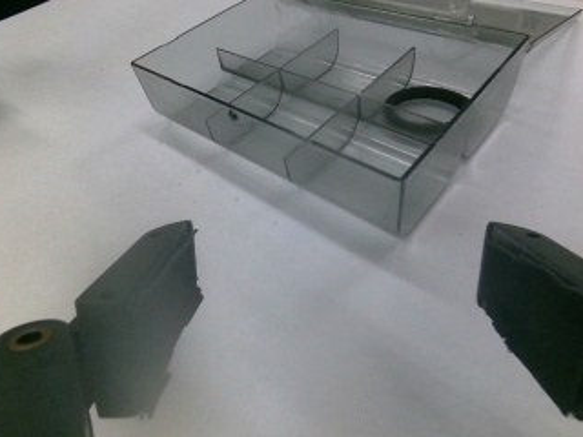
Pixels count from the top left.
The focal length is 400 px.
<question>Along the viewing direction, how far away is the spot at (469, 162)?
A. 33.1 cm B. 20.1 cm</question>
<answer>B. 20.1 cm</answer>
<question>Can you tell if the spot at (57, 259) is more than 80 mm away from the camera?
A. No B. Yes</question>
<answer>B. Yes</answer>
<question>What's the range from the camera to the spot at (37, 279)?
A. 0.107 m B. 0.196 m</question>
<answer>B. 0.196 m</answer>
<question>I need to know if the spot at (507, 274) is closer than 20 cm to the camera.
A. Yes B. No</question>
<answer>A. Yes</answer>
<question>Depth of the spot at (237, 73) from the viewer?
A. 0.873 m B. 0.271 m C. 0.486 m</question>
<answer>B. 0.271 m</answer>
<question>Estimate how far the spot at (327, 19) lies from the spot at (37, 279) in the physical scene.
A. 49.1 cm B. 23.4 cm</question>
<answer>B. 23.4 cm</answer>
